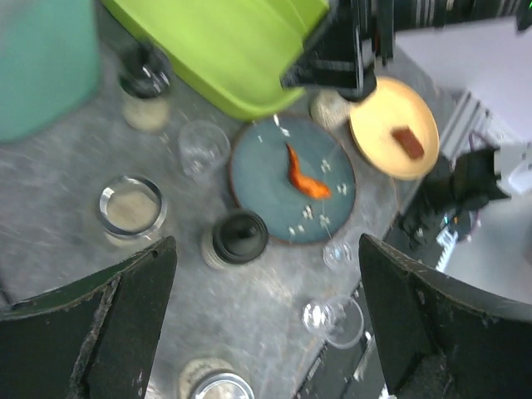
gripper left or right of the jar near <146, 68>?
A. right
B. left
Answer: A. right
In the direction the gripper is pointing, would moving 40 cm leave the fingertips short of the jar near <146, 68>?
A. Yes
B. No
Answer: B. No
In the image, should the jar near <146, 68> move up or down to reach the blue plate near <296, 219>?
A. down
B. up
Answer: A. down
quick one: does the jar near <146, 68> move right or left to get to the blue plate near <296, 219>?
A. right
B. left
Answer: A. right
